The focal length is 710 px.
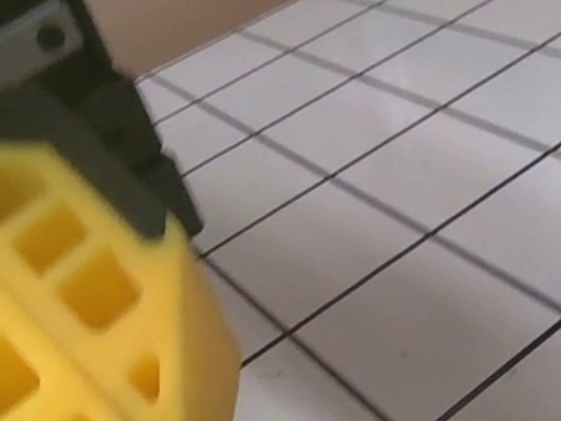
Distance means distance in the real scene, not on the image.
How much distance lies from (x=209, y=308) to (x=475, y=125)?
0.40 meters

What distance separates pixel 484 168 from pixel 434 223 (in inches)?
2.31

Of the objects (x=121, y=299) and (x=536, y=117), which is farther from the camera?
(x=536, y=117)

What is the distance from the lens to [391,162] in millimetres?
470

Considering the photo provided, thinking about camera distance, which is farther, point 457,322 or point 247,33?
point 247,33

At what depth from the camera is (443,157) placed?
45.7 centimetres

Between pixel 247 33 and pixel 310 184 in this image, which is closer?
pixel 310 184

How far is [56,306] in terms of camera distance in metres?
0.10

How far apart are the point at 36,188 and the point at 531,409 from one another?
9.42 inches

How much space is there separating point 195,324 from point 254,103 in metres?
0.50

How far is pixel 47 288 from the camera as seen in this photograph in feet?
0.34

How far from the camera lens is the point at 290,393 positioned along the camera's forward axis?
1.094 feet

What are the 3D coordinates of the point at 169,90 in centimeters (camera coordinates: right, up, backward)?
(-9.8, 10.5, -66.9)

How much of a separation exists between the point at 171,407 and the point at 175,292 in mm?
17

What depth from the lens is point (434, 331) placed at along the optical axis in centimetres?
33.8

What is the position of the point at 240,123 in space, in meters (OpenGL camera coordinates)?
(-0.031, 0.067, -0.577)

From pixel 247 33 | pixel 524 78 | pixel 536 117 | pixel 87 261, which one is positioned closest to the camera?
pixel 87 261

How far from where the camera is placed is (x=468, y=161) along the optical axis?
447 mm

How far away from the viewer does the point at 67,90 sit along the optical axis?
0.529 feet

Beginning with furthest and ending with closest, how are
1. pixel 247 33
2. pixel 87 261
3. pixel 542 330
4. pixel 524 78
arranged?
pixel 247 33 → pixel 524 78 → pixel 542 330 → pixel 87 261

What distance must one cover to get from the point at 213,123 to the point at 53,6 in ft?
1.44

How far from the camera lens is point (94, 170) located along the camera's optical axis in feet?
0.38

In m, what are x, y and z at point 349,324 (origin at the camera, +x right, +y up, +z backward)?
(0.036, -0.059, -0.359)
